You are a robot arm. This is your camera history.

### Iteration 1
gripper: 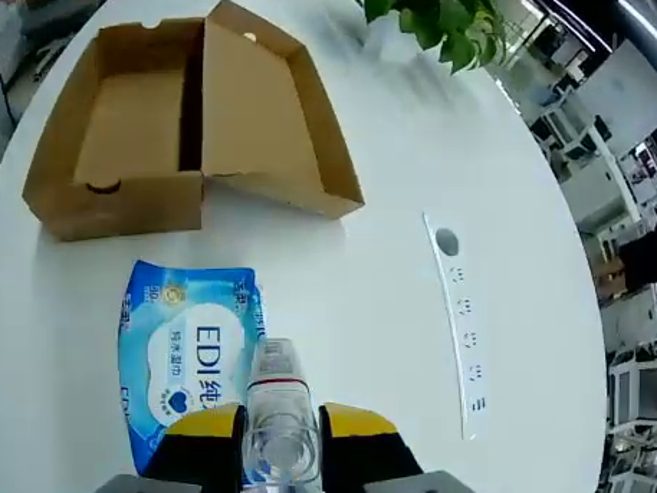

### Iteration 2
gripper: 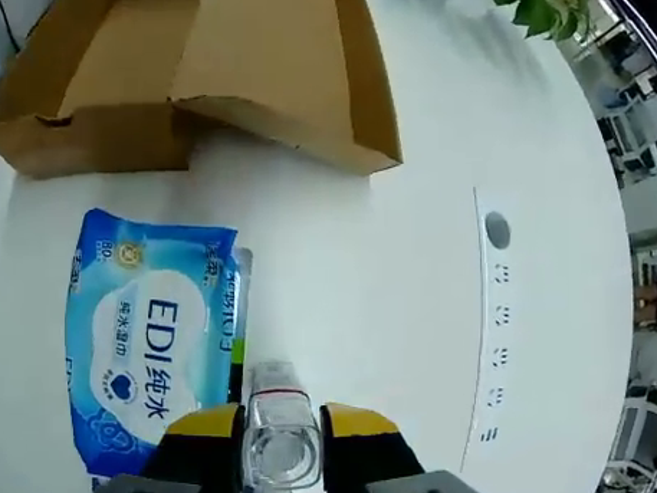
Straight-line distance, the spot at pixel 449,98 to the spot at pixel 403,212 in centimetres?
17.9 cm

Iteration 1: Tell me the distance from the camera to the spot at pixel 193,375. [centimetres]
18.7 cm

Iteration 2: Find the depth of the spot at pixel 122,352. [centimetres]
14.0 cm

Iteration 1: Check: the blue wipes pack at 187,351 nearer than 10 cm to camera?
No

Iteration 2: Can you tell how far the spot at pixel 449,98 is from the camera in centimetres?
31.2 cm

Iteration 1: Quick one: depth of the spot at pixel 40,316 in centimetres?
18.0 cm

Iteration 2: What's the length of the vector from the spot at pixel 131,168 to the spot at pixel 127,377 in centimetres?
15.3 cm

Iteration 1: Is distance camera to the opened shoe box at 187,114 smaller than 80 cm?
Yes

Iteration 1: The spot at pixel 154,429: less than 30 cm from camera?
Yes

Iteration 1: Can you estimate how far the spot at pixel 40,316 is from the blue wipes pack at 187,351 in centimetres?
16.4 cm

